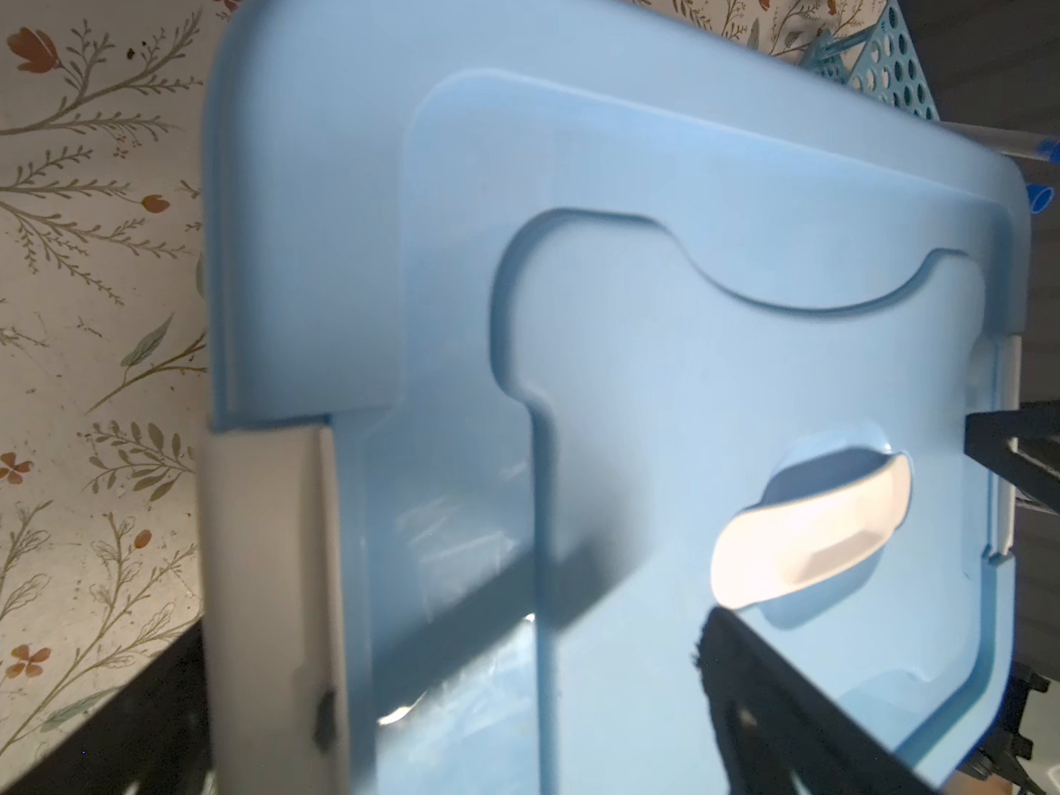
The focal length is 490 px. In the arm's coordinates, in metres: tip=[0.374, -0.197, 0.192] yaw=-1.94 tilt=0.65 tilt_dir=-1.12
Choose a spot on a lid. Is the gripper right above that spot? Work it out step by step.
Lid: pixel (633, 286)
Where the gripper would land: (454, 634)
Gap right in the image ≈ 0.038 m
Gap up in the image ≈ 0.065 m
Image right, in the arm's axes = (cos(yaw), sin(yaw)) = (cos(-1.94), sin(-1.94)) = (-0.361, -0.933)
Image up, in the arm's axes = (-sin(yaw), cos(yaw)) = (0.933, -0.361)
Move = gap right · image right + gap up · image up = 0.038 · (-0.361, -0.933) + 0.065 · (0.933, -0.361) = (0.047, -0.059) m
New position = tip + move = (0.374, -0.197) + (0.047, -0.059) = (0.421, -0.256) m
Distance to move = √(0.047² + (-0.059)²) = 0.075 m
Lined up (within 0.02 m)? 0.075 ≥ 0.02, so no
